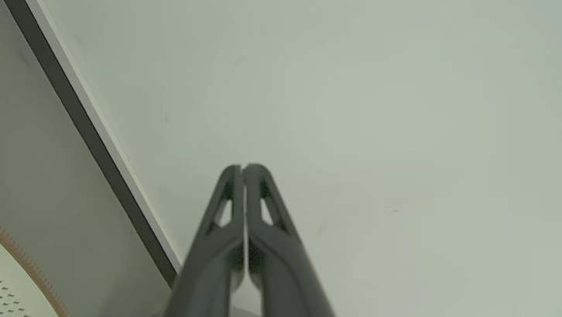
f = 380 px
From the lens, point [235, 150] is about 766 mm away.
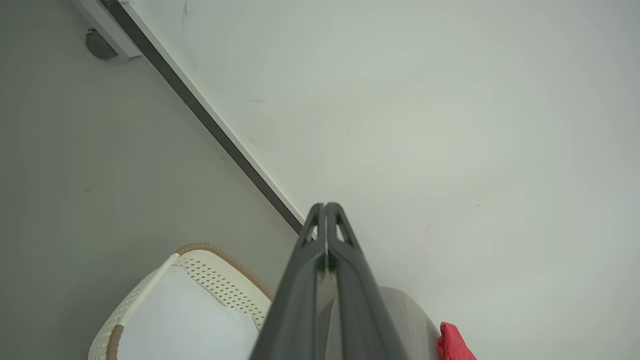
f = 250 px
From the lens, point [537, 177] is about 662 mm away.
